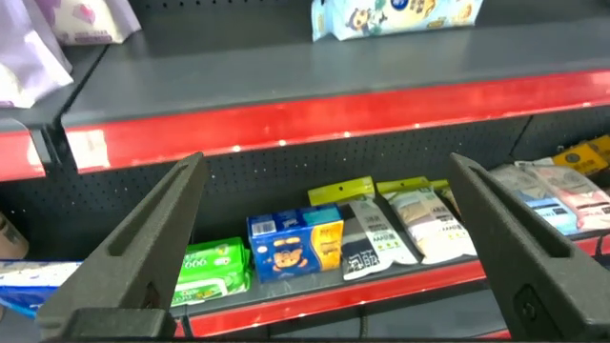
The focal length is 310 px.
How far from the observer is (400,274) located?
1.968ft

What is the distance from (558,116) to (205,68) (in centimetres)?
85.8

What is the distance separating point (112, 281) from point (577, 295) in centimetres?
10.4

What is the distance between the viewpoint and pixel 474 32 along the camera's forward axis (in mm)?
419

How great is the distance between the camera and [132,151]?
0.28 metres

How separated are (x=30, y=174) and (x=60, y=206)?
1.520 feet

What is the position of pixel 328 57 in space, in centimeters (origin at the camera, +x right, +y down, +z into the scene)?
(2.6, -13.9, 36.0)

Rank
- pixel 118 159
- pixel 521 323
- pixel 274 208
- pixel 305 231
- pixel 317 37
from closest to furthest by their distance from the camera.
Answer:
pixel 521 323
pixel 118 159
pixel 317 37
pixel 305 231
pixel 274 208

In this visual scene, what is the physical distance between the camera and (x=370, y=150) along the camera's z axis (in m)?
0.73

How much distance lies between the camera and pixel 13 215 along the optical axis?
647 millimetres

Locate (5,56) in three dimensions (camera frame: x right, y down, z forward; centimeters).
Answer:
(-26.1, -10.5, 26.8)

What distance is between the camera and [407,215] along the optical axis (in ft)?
2.27

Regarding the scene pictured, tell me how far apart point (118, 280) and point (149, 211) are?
0.03 metres

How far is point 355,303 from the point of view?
614mm

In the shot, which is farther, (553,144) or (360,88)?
(553,144)

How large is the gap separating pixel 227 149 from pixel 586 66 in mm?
395

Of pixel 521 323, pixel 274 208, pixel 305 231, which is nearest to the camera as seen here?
pixel 521 323

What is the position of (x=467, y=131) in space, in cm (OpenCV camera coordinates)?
(38.7, -11.1, 74.2)

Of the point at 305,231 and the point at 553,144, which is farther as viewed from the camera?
the point at 553,144

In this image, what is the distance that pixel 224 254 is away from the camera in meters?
0.54

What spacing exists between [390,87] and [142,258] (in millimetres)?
282

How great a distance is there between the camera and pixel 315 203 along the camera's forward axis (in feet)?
2.37

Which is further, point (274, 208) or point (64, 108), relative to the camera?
point (274, 208)
